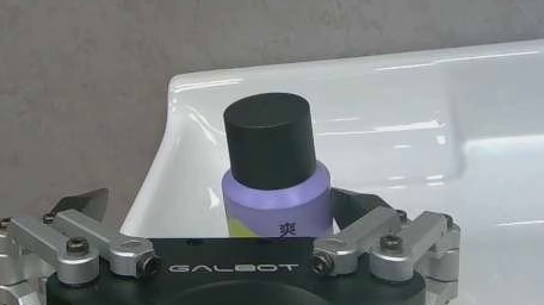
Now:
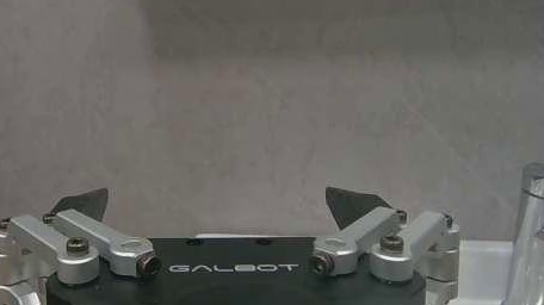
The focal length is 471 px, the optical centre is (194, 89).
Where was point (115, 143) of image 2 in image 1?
out of view
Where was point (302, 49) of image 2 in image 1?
out of view
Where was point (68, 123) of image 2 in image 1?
out of view
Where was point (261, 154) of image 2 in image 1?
out of view
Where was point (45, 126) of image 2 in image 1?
out of view
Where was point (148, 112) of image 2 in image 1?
out of view
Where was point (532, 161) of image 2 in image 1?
out of view
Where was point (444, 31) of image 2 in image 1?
out of view
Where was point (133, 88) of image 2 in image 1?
out of view
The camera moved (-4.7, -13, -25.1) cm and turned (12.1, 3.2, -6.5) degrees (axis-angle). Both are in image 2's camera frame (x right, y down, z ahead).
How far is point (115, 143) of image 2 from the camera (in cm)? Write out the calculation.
Same point in image 1: out of view, so can't triangulate
Depth by eye ≈ 64.9 cm
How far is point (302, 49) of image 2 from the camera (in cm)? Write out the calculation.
Same point in image 1: out of view, so can't triangulate
Depth by eye ≈ 59.4 cm
